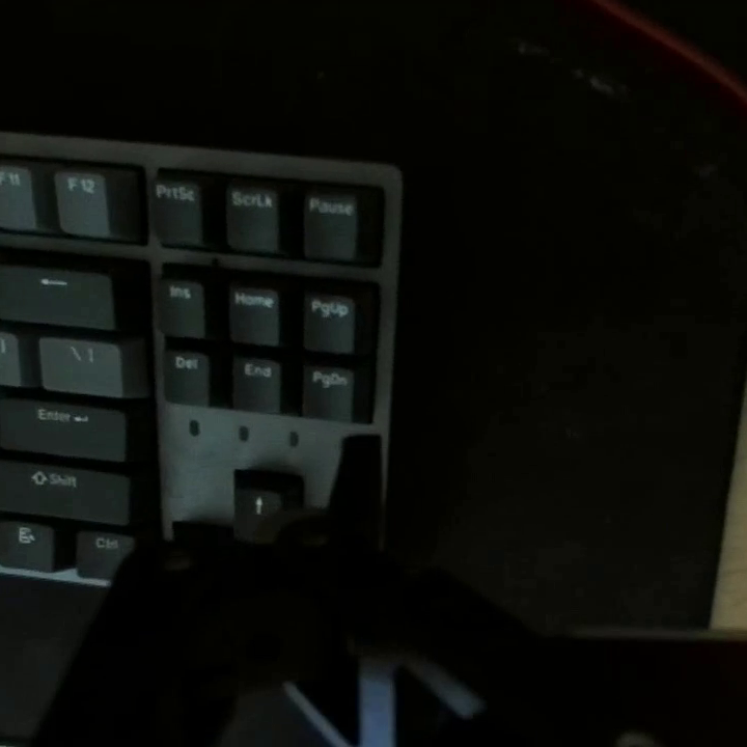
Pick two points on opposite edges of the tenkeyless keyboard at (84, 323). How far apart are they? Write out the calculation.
True size ≈ 12.1 cm
Endpoints: (65, 578), (99, 141)
Apparent size = sqrt((99 - 65)^2 + (578 - 141)^2) = 438 px
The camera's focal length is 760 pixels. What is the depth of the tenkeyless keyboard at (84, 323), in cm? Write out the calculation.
Distance = focal length * true size / apparent size = 760 * 12.1 / 438 = 21.0 cm
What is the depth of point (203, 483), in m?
0.21
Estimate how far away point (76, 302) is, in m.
0.19
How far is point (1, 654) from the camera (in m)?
0.26
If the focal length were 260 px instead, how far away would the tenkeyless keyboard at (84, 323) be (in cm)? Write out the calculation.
Distance = focal length * true size / apparent size = 260 * 12.1 / 438 = 7.2 cm
